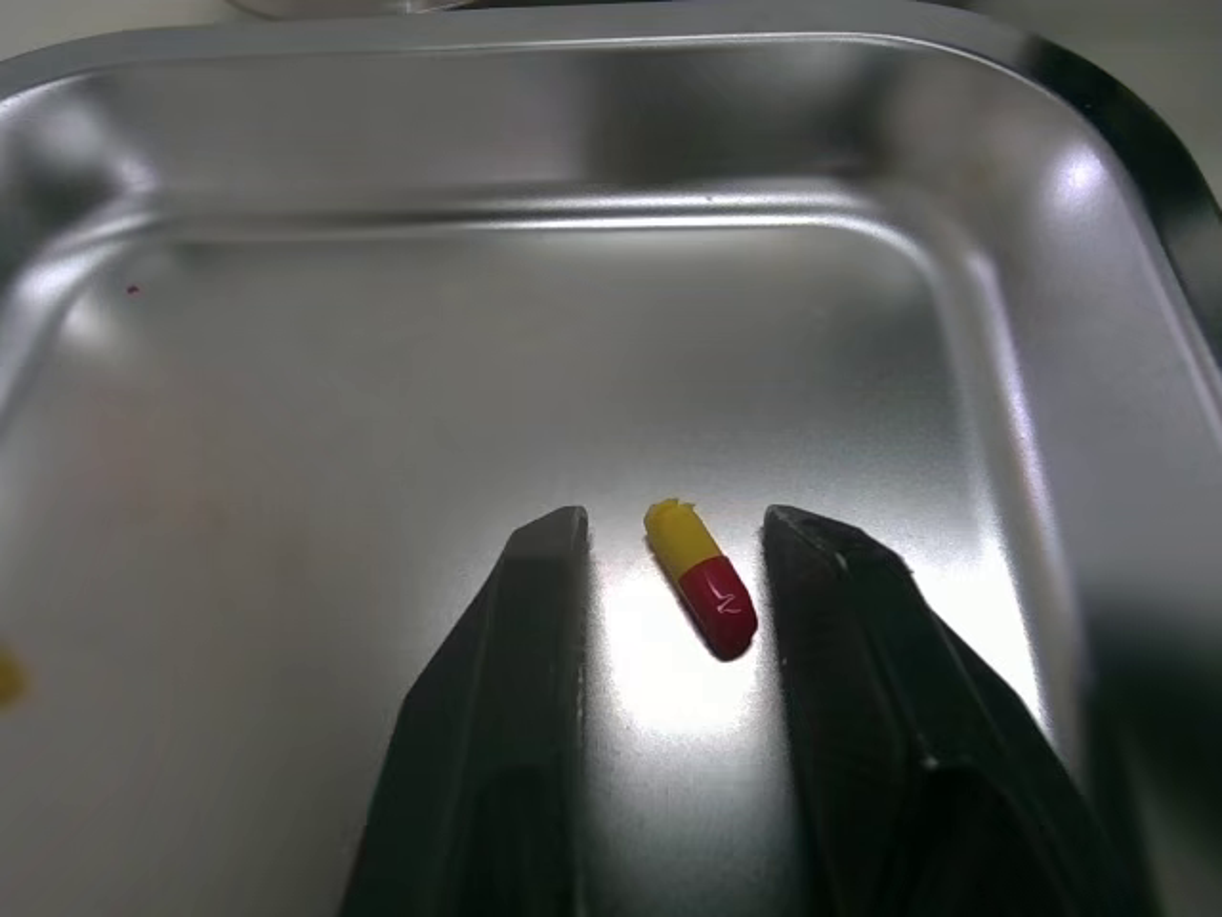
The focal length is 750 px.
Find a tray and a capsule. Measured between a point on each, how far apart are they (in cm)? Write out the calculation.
Tray: at (367, 295), depth ≈ 13.1 cm
Capsule: at (690, 554), depth ≈ 9.6 cm
Offset in the image plane ≈ 6.7 cm
Depth offset = 13.1 - 9.6 = 3.5 cm
Distance = √(offset in the image plane² + depth offset²) = √(6.7² + 3.5²) = 7.6 cm
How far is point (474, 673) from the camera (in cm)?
6.8
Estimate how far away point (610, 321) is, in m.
0.12
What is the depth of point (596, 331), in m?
0.12
